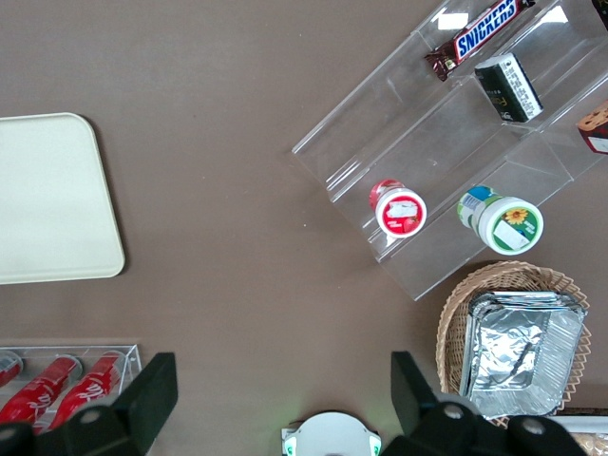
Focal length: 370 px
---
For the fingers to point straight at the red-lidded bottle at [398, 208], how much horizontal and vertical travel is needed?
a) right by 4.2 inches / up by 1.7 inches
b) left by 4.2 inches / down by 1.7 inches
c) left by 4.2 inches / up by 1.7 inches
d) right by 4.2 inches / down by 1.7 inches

a

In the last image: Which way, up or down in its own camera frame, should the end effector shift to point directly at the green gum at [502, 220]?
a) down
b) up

b

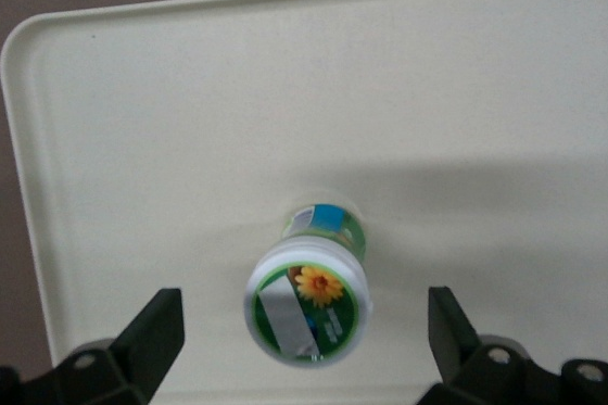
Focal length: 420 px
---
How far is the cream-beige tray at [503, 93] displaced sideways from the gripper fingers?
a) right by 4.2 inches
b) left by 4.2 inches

a

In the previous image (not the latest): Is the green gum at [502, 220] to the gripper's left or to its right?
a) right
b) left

a

